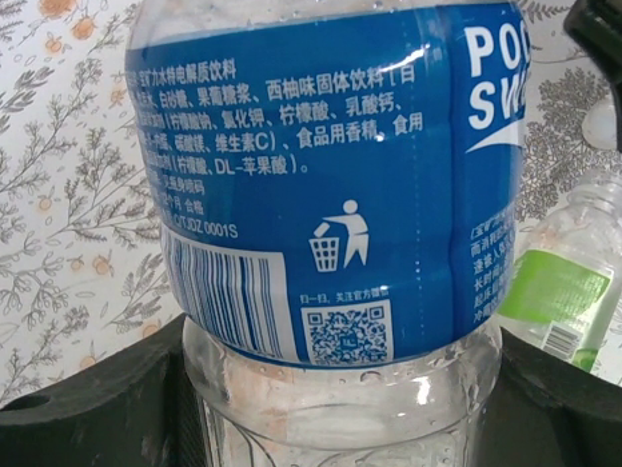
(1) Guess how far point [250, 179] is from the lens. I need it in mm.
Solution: 65 millimeters.
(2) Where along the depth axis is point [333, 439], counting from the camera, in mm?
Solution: 81 millimeters.
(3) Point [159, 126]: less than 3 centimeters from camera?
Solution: No.
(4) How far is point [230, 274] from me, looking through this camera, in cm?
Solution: 7.0 centimeters.
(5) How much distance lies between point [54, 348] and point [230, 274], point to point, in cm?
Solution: 34.5 centimeters.
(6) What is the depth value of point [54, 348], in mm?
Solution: 364 millimeters.
